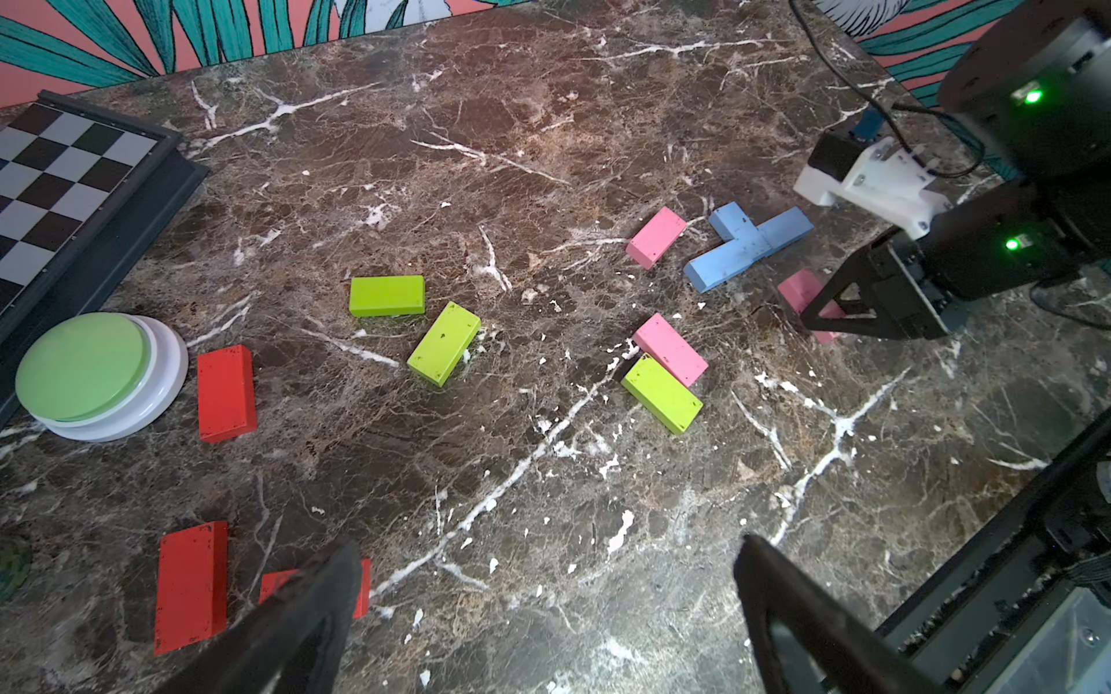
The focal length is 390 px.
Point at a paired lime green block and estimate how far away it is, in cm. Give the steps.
Position in the image: (657, 388)
Opposite edges: (633, 368), (691, 421)
Apparent size = √((691 - 633)² + (421 - 368)²) = 79 px
Real size ≈ 6.0 cm
Distance from the camera = focal length · real size / apparent size = 390 · 6.0 / 79 = 29.6 cm
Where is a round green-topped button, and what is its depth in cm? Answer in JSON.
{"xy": [90, 367], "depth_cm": 25.8}
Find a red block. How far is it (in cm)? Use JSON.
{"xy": [191, 617], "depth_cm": 22.9}
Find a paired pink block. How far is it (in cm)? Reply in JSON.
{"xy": [665, 225], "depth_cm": 38.2}
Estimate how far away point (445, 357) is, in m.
0.308
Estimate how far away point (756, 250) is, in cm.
38.2
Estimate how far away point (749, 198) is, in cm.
42.8
